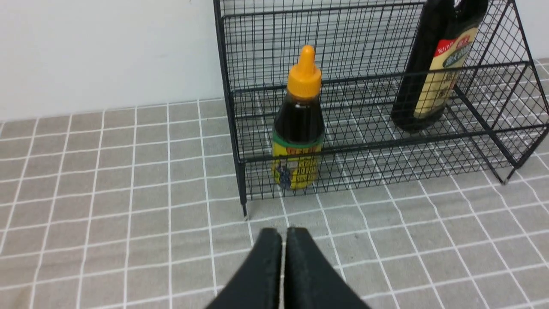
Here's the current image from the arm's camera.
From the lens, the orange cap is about 35.4 centimeters away.
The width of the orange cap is 2.9 centimeters.
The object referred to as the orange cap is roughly 4.7 centimeters long.
